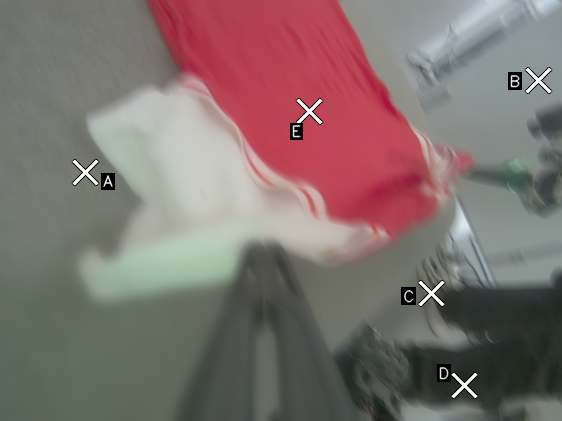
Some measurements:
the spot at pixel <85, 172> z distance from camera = 14.9 centimeters
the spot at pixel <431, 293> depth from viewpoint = 100.6 centimeters
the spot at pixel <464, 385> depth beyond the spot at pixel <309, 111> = 33.0 centimeters
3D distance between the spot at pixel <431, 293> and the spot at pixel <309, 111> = 95.2 centimeters
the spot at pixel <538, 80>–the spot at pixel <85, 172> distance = 140.8 centimeters
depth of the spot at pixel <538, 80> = 101.0 centimeters
